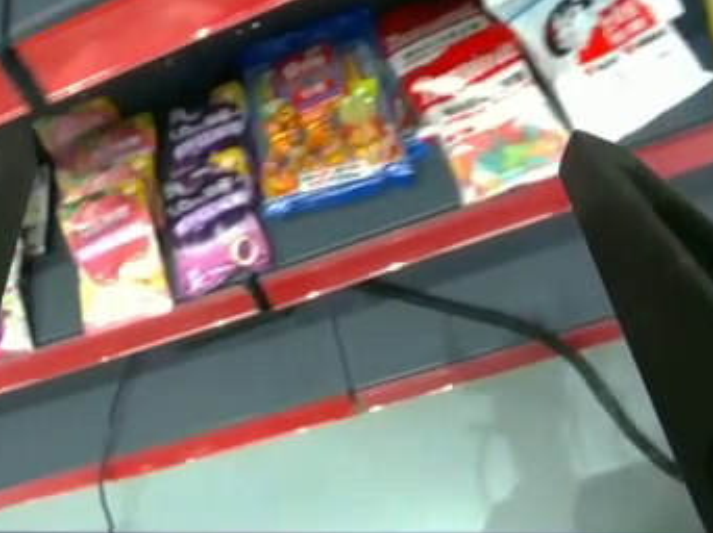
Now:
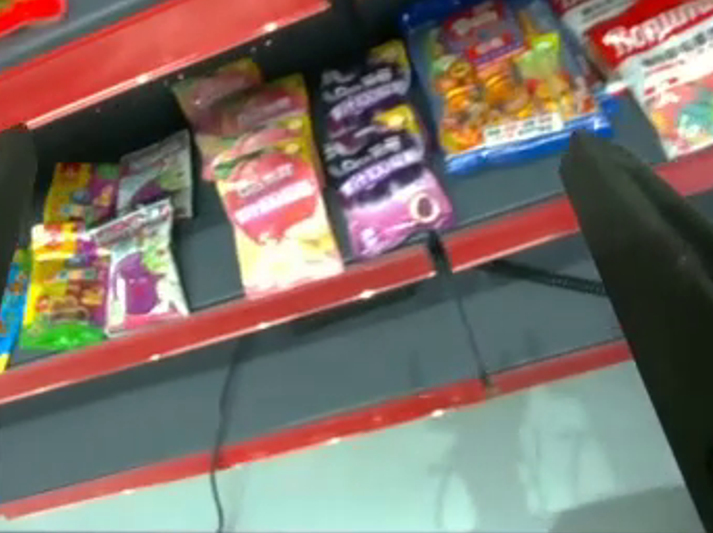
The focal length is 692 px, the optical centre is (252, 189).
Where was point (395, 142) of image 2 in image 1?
[226, 183]
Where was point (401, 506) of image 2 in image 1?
[278, 515]
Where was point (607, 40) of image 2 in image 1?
[416, 88]
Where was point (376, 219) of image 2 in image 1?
[200, 260]
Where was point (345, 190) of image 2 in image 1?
[177, 230]
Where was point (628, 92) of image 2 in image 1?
[434, 139]
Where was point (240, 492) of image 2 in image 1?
[134, 500]
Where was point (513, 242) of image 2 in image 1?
[327, 282]
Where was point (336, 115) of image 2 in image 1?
[178, 154]
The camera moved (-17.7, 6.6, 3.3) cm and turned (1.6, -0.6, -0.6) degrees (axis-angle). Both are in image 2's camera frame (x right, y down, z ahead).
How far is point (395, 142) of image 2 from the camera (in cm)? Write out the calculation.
Same point in image 1: (226, 183)
Lens distortion: small
Corrected for the turn = (226, 183) rotated by (-1.6, 0.6, 0.6) degrees = (233, 202)
Parallax in x = 233 - 395 = -162 px
Pixels from centre = 233 - 252 = -19 px
Depth = (focal length * move right - pixels from centre * move ahead) / parallax = (692 * (-17.7) - (-19) * 3.3) / (-162) = (-12248.4 - (-62.7)) / (-162) = -12185.7 / (-162) = 75.2 cm
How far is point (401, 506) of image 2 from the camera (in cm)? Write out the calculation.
Same point in image 1: (278, 515)
Lens distortion: small
Corrected for the turn = (278, 515) rotated by (-1.6, 0.6, 0.6) degrees = (282, 539)
Parallax in x = 282 - 401 = -119 px
Pixels from centre = 282 - 252 = 30 px
Depth = (focal length * move right - pixels from centre * move ahead) / parallax = (692 * (-17.7) - 30 * 3.3) / (-119) = (-12248.4 - 99) / (-119) = -12347.4 / (-119) = 103.8 cm
